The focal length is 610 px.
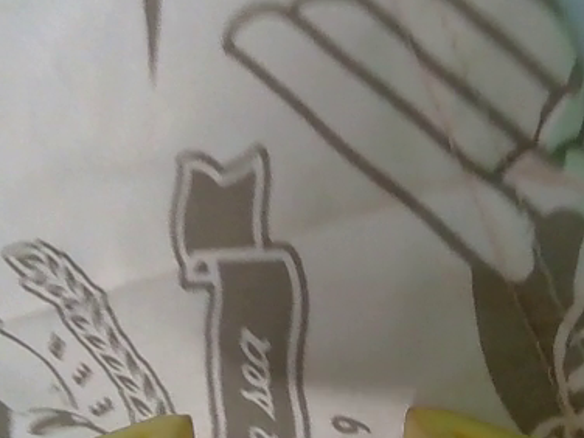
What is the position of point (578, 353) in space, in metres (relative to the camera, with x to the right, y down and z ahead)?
(0.043, 0.020, 0.090)

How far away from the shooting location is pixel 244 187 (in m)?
0.112

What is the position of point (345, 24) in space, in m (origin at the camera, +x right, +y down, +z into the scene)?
(0.009, -0.032, 0.099)

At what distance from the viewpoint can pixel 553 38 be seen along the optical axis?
86mm

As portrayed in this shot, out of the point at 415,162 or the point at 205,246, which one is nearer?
the point at 415,162

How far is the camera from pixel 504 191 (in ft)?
0.301

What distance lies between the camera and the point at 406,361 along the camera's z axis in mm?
102

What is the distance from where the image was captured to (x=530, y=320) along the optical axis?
3.64 inches

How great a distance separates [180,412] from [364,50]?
0.081 m

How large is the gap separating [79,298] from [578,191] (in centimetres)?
10.2

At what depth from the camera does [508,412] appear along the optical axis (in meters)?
0.096

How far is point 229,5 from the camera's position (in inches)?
4.25

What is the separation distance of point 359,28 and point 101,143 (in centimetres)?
5.9

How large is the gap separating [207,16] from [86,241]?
0.180 ft

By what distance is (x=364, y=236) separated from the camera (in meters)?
0.103

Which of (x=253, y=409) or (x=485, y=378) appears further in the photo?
(x=253, y=409)

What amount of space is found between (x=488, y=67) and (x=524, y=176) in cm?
1.7

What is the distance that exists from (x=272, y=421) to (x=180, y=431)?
34mm

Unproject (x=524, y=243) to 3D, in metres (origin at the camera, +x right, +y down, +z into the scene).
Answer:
(0.035, 0.004, 0.091)

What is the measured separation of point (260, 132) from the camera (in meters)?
0.109
